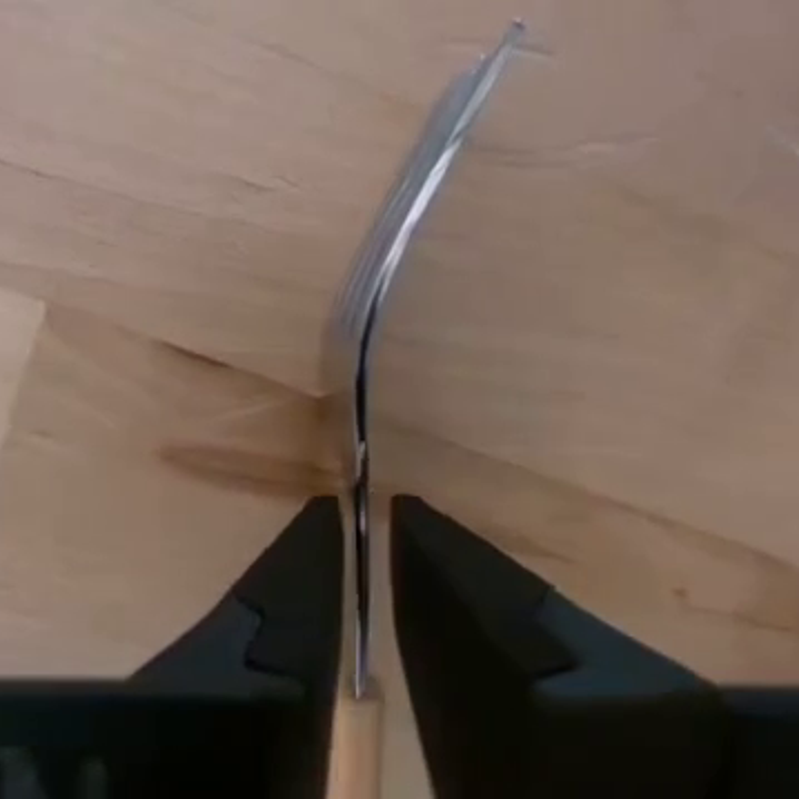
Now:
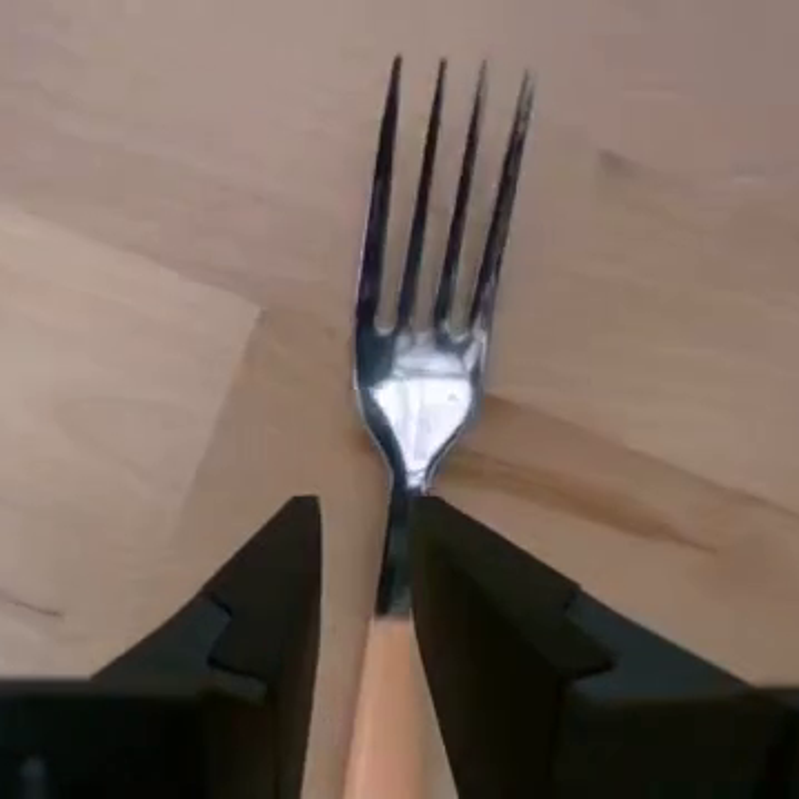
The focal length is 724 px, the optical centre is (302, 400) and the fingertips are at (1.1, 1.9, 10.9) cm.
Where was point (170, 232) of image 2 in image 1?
out of view
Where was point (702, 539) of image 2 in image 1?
[560, 549]
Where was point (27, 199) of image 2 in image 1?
out of view
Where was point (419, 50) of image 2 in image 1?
out of view
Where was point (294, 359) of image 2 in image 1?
[86, 366]
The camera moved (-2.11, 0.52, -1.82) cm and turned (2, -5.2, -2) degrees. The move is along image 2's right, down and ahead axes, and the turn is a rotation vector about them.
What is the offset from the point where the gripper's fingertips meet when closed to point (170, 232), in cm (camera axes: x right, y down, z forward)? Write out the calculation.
Same point in image 1: out of view, so can't triangulate
Depth ≈ 13.0 cm
Right of the camera = (x - centre x) * depth / focal length = (170 - 302) * 13.0 / 724 = -2.4 cm
Down from the camera = (y - centre y) * depth / focal length = (232 - 400) * 13.0 / 724 = -3.0 cm
Offset = (right, down, depth) - fingertips = (-2.4, -3.0, 13.0) - (1.1, 1.9, 10.9) = (-3.5, -4.9, 2.1) cm
If I closed now, would that point be between the fingertips? no
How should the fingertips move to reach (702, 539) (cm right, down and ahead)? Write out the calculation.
Same point in image 1: (560, 549)
Lens distortion: small
With the camera's turn undone = (560, 549) rotated by (-2, 5.2, 2) degrees = (633, 592)
Shift in x = 633 - 702 = -69 px
Pixels from centre = 633 - 302 = 331 px
Depth = (focal length * move right - pixels from centre * move ahead) / shift = (724 * (-2.11) - 331 * (-1.82)) / (-69) = (-1527.64 - (-602.42)) / (-69) = -925.22 / (-69) = 13.4 cm
Right of the camera = (x - centre x) * depth / focal length = (702 - 302) * 13.4 / 724 = 7.4 cm
Down from the camera = (y - centre y) * depth / focal length = (539 - 400) * 13.4 / 724 = 2.6 cm
Offset = (right, down, depth) - fingertips = (7.4, 2.6, 13.4) - (1.1, 1.9, 10.9) = (6.3, 0.7, 2.5) cm
If I closed now, would that point be between the fingertips? no
